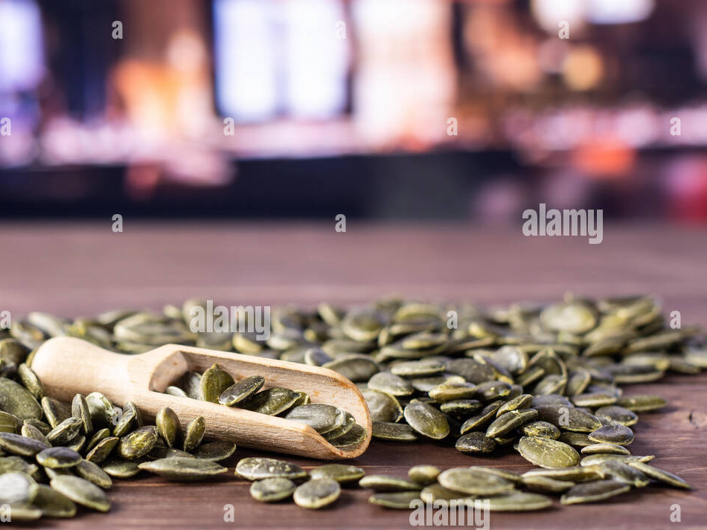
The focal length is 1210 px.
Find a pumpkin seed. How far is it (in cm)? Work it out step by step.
Position in the image: (184, 469)
Edge pixels: (139, 466), (226, 471)
Span in pixels = √((226 − 139)² + (471 − 466)²) = 87 px
Real span ≈ 1.6 cm
Depth = focal length × real span / span in pixels = 1210 × 1.6 / 87 = 22.3 cm
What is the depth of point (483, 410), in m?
0.243
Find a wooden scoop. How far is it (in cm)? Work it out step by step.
Position in the image: (223, 421)
Edge pixels: (35, 360), (368, 424)
Span in pixels = √((368 − 35)² + (424 − 360)²) = 339 px
Real span ≈ 6.7 cm
Depth = focal length × real span / span in pixels = 1210 × 6.7 / 339 = 23.9 cm
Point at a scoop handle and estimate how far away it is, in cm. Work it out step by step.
Position in the image: (81, 369)
Edge pixels: (32, 359), (132, 382)
Span in pixels = √((132 − 32)² + (382 − 359)²) = 103 px
Real span ≈ 2.1 cm
Depth = focal length × real span / span in pixels = 1210 × 2.1 / 103 = 24.7 cm
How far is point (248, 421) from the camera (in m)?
0.229
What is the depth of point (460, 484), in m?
0.213
